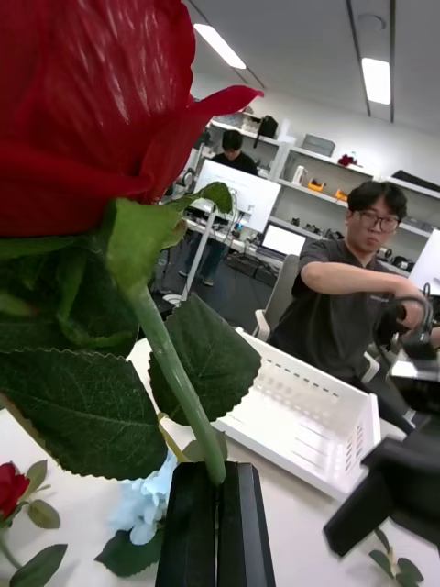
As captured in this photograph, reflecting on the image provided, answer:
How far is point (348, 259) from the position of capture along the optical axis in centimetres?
121.9

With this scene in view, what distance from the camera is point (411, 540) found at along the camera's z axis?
61.1 cm

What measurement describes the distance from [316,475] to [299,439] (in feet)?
0.427

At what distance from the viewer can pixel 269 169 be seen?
187.76 inches

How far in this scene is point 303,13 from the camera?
3.384m

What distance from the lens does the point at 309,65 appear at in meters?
4.235

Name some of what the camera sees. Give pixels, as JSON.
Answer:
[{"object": "red rose", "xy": [82, 111]}]

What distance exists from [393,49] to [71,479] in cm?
432.9

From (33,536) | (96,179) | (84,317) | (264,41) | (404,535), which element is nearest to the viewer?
(96,179)

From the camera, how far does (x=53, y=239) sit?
8.1 centimetres

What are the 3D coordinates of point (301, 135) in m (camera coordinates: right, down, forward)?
(1.189, -2.272, 5.120)

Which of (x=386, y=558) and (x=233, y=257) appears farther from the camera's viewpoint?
(x=233, y=257)

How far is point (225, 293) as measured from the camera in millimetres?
3855

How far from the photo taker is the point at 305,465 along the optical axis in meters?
0.679

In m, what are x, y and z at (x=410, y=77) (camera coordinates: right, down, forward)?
(2.011, -2.268, 3.719)

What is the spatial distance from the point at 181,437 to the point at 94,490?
188 mm

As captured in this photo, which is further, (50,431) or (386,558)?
(386,558)

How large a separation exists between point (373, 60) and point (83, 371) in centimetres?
459.1
